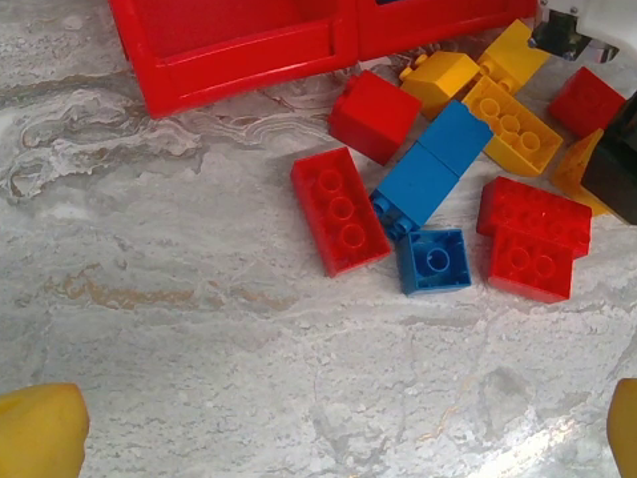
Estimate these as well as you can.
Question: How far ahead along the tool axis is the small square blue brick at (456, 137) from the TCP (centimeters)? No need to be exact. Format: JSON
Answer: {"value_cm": 22}

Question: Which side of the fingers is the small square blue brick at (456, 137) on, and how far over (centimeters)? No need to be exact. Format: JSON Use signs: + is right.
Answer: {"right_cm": 6}

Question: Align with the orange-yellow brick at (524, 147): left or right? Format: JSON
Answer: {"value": "right"}

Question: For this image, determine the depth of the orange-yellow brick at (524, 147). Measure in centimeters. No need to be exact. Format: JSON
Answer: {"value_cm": 31}

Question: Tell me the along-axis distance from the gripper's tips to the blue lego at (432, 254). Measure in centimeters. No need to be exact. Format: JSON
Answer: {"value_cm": 18}

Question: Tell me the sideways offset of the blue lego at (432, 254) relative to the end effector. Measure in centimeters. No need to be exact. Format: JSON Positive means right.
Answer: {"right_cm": 5}

